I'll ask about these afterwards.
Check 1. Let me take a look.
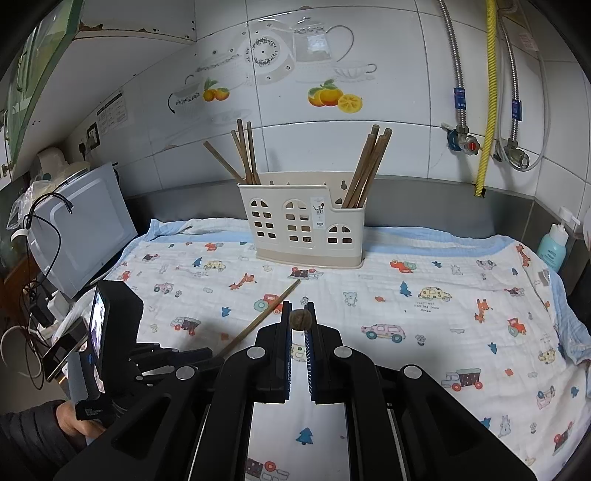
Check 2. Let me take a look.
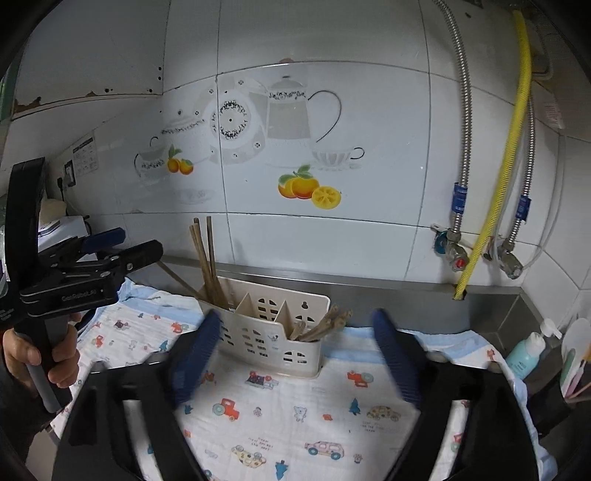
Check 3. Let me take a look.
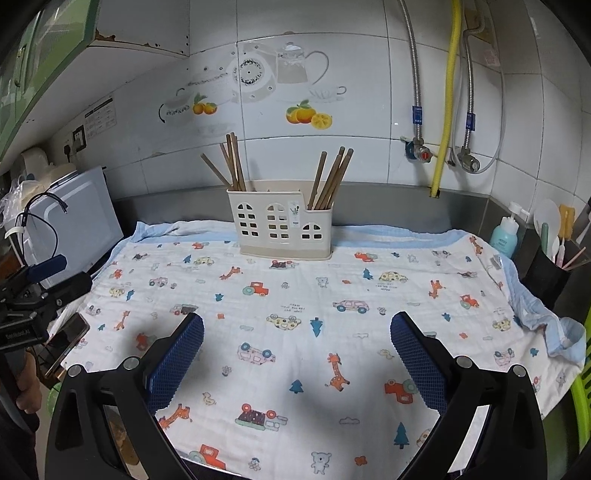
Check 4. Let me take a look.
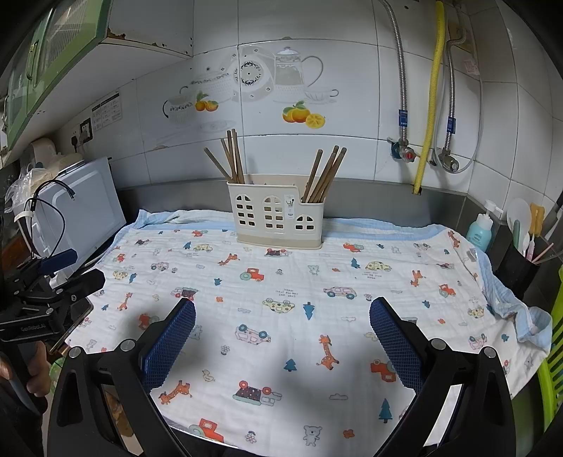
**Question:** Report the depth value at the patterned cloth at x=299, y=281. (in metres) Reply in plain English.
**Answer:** The patterned cloth at x=299, y=281 lies at roughly 0.380 meters from the camera.

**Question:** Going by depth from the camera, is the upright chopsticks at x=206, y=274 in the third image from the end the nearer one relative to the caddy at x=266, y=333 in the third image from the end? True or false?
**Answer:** false

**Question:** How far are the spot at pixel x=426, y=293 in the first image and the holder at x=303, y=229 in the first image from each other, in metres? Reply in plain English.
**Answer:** From the spot at pixel x=426, y=293 in the first image to the holder at x=303, y=229 in the first image it is 0.213 meters.

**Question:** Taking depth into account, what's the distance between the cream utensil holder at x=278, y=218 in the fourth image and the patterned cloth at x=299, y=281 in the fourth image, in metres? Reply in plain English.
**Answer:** Between the cream utensil holder at x=278, y=218 in the fourth image and the patterned cloth at x=299, y=281 in the fourth image, the distance is 0.134 meters.

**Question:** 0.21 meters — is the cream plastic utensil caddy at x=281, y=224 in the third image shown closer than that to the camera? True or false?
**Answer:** false

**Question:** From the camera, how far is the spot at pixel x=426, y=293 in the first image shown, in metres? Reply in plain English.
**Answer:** The z-distance from the camera to the spot at pixel x=426, y=293 in the first image shown is 0.295 meters.

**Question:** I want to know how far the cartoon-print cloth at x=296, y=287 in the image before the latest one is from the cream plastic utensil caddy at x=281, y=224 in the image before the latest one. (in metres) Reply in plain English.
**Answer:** Straight-line distance, the cartoon-print cloth at x=296, y=287 in the image before the latest one to the cream plastic utensil caddy at x=281, y=224 in the image before the latest one: 0.120 meters.

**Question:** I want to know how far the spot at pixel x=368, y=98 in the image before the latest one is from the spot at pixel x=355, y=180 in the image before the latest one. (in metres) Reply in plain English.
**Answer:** The direct distance between the spot at pixel x=368, y=98 in the image before the latest one and the spot at pixel x=355, y=180 in the image before the latest one works out to 0.196 meters.

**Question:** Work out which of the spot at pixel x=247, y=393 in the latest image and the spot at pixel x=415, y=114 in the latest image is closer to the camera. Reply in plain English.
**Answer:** Of the spot at pixel x=247, y=393 in the latest image and the spot at pixel x=415, y=114 in the latest image, the camera is closer to the spot at pixel x=247, y=393 in the latest image.

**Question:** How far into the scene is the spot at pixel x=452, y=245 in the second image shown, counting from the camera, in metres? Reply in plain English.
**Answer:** From the lens, the spot at pixel x=452, y=245 in the second image shown is about 0.284 meters away.

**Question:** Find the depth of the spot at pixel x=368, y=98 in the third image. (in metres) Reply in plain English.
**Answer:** Measured from the camera, the spot at pixel x=368, y=98 in the third image is 0.417 meters away.

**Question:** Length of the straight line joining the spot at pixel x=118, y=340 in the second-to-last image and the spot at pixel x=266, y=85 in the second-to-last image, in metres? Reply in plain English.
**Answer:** Between the spot at pixel x=118, y=340 in the second-to-last image and the spot at pixel x=266, y=85 in the second-to-last image, the distance is 0.580 meters.

